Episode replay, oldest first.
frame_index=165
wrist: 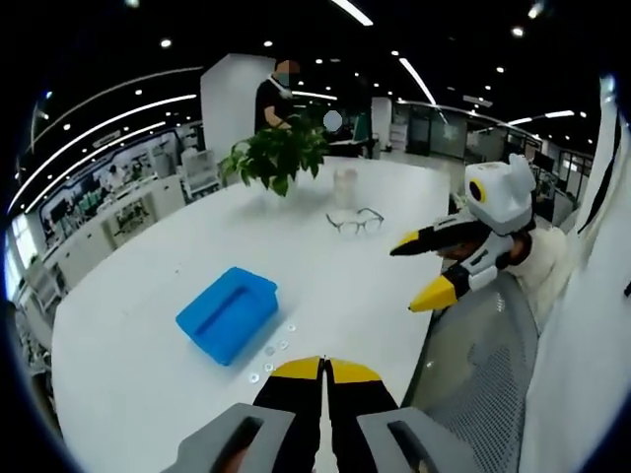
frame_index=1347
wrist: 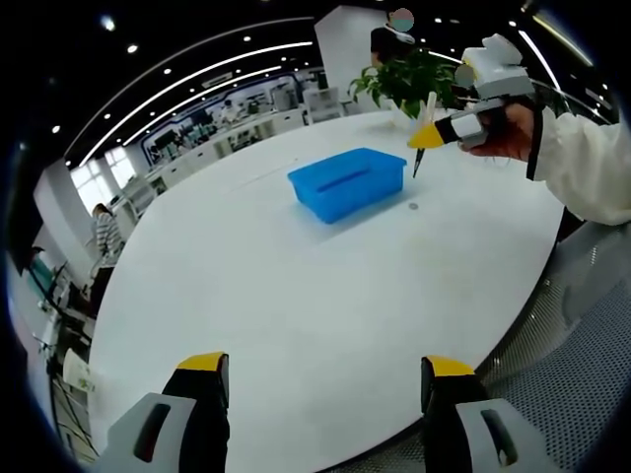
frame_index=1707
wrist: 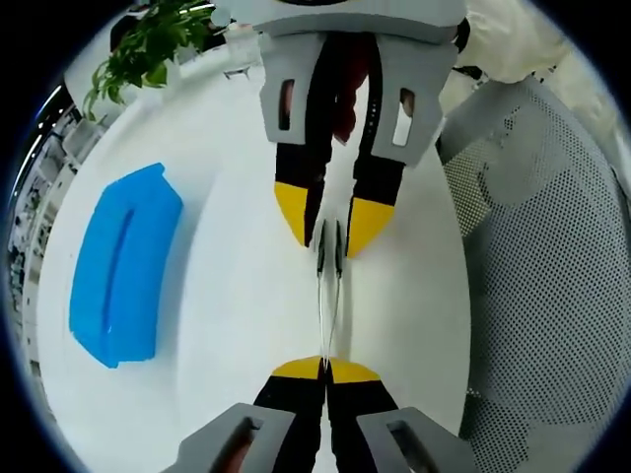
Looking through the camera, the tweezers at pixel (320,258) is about 0.141 m away.
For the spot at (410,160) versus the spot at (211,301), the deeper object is the spot at (211,301).
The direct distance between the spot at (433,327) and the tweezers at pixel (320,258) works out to 0.094 m.
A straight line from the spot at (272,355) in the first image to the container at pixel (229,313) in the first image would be 0.127 m long.
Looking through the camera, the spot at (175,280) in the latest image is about 0.139 m away.
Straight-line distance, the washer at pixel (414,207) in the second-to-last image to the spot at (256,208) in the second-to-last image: 0.282 m.
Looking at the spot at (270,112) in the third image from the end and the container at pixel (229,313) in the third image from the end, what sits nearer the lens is the container at pixel (229,313) in the third image from the end.
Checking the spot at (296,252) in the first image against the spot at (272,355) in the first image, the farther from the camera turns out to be the spot at (296,252) in the first image.
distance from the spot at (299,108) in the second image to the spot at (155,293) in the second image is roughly 2.700 m
